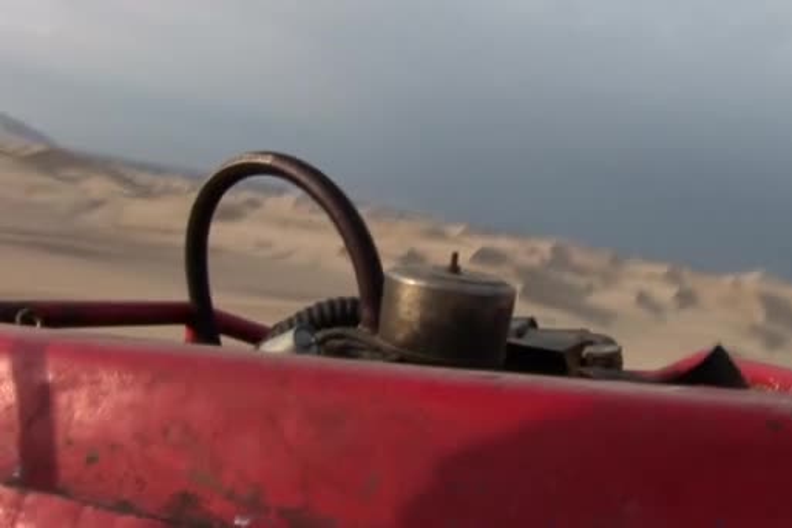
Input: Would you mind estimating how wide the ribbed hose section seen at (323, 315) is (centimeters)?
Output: 4.1
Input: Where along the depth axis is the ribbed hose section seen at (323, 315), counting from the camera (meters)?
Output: 2.697
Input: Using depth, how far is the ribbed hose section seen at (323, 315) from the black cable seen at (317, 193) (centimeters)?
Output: 23.6
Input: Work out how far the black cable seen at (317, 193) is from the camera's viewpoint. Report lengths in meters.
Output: 2.534
